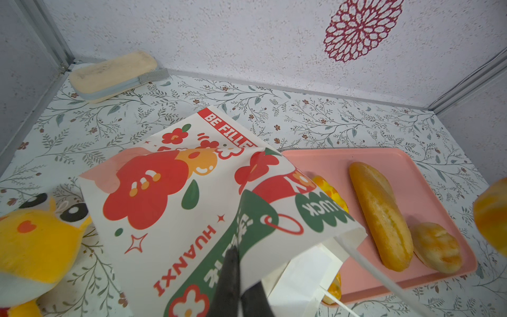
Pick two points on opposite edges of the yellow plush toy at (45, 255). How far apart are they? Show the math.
Actual span: about 12.4 cm
Edges: (45, 194), (45, 292)
Span in pixels = 292 - 194 = 98 px
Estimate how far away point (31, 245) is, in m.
0.192
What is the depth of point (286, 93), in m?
0.524
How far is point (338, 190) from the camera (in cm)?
39.1
